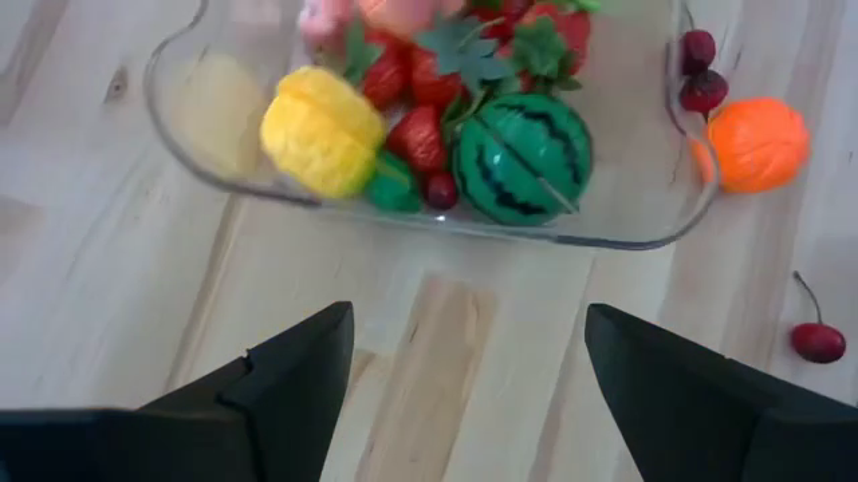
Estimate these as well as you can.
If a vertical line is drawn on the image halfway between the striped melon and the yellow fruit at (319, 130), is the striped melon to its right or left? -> right
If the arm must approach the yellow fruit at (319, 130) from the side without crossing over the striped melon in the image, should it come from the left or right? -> left
